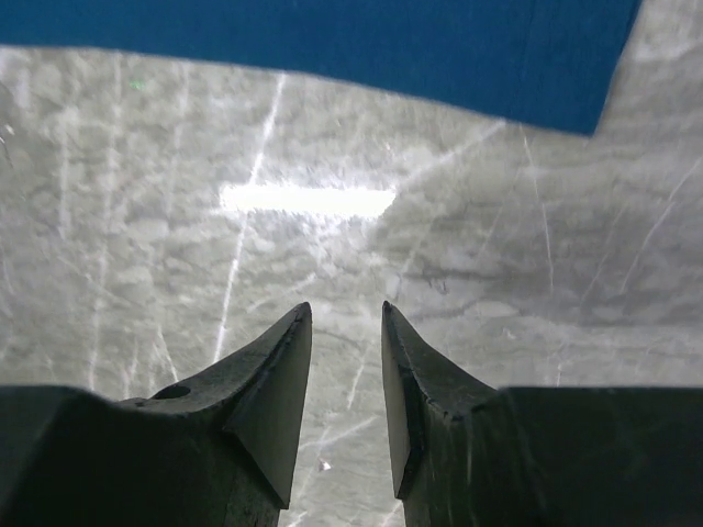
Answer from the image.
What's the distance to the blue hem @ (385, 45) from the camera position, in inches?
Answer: About 5.8 inches from the camera.
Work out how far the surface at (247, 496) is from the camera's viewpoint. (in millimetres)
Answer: Depth: 75 millimetres.
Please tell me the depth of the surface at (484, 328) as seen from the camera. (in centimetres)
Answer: Its depth is about 17.7 centimetres.
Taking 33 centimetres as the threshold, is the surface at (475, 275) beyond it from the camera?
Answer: no
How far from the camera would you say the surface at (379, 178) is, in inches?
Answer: 6.6 inches, roughly.
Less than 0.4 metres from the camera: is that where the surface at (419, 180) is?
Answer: yes
